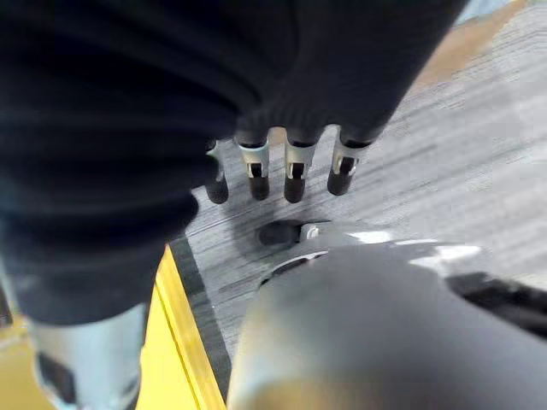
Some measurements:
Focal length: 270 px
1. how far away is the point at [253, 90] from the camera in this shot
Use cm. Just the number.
7.6
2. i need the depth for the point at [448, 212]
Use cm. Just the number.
55.3
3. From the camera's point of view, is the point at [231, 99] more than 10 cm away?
no
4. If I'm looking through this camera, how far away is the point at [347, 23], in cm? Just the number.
6.7
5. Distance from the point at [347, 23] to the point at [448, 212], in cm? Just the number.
60.9
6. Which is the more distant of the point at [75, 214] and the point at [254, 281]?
point at [254, 281]
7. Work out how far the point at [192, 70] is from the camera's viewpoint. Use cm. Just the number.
6.8
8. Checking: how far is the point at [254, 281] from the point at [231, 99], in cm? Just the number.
53.1
